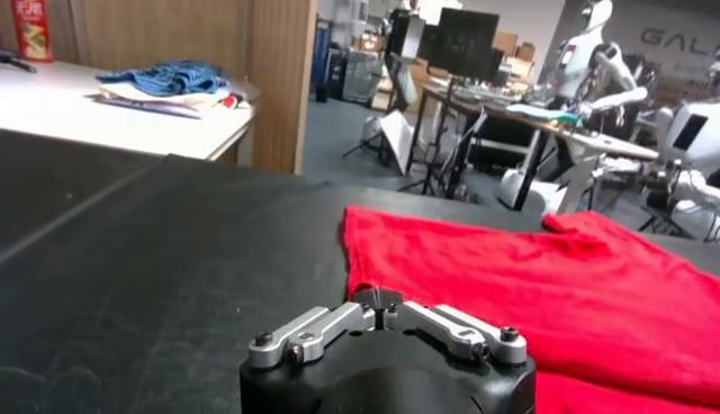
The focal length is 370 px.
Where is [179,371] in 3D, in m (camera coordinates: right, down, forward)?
(-0.109, 0.099, 0.221)

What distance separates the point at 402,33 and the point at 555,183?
163.2 centimetres

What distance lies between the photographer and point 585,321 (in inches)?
13.57

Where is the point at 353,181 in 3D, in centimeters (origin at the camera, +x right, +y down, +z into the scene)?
(-5.2, -19.8, 279.3)

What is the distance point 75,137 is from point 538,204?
272.2cm

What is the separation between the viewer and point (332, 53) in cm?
640.1

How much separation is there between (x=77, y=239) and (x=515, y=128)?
12.960ft

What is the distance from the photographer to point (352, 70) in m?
5.696

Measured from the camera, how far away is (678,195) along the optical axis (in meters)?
1.457

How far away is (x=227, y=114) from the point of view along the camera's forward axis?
0.827 meters

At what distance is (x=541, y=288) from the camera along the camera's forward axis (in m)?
0.376

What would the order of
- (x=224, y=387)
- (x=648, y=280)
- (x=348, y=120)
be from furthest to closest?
(x=348, y=120)
(x=648, y=280)
(x=224, y=387)

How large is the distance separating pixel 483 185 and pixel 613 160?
1.475 meters

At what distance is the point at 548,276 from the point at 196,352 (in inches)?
14.26

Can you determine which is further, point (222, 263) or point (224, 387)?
point (222, 263)

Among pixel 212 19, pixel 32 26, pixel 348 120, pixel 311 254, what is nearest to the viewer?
pixel 311 254

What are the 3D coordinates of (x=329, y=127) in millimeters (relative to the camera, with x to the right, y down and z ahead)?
(-355, -900, 4151)

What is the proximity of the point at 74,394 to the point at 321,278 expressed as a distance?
0.183 m

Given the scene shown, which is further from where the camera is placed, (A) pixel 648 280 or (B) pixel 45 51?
(B) pixel 45 51

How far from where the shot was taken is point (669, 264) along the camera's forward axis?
1.596 feet

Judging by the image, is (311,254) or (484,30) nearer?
(311,254)

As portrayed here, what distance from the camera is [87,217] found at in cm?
34.8

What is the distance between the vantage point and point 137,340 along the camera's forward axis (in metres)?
0.235
